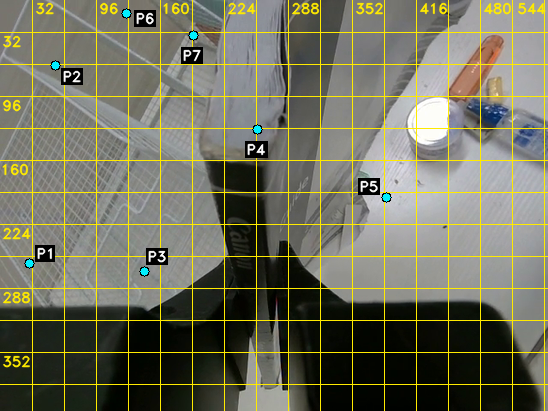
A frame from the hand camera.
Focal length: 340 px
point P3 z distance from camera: 0.581 m
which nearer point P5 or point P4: point P4
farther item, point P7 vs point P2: point P7
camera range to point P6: 0.536 m
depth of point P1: 0.612 m
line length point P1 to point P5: 0.636 m
